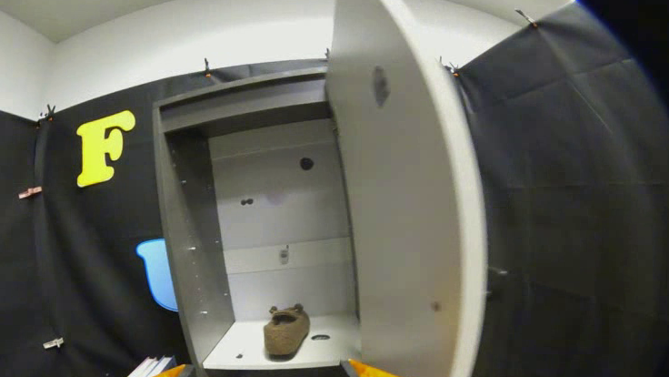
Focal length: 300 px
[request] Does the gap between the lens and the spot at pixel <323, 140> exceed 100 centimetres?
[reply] Nope
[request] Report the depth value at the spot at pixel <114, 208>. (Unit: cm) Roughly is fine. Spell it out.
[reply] Eighty-one centimetres
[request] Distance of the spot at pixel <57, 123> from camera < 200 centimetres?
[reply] Yep
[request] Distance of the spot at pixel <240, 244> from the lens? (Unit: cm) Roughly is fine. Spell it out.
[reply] Seventy-five centimetres
